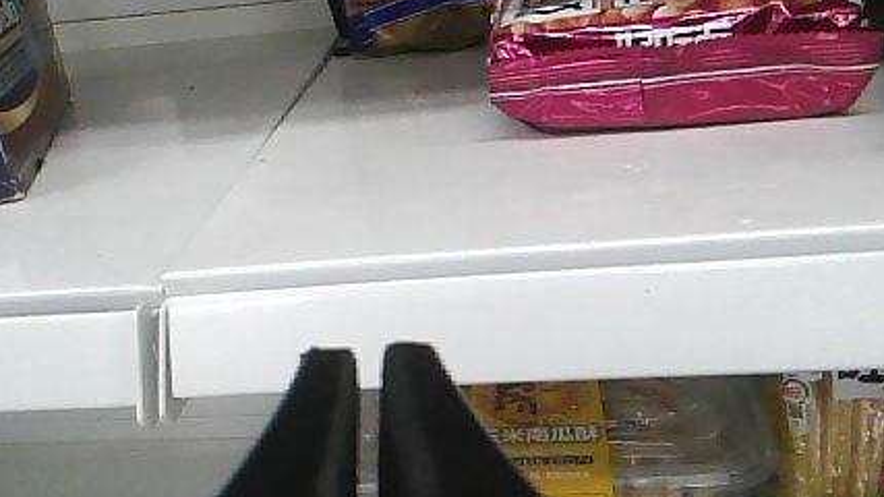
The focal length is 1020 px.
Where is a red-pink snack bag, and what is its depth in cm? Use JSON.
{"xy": [673, 44], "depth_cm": 33.6}
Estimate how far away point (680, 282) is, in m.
0.260
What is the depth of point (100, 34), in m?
0.654
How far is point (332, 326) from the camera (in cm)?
28.0
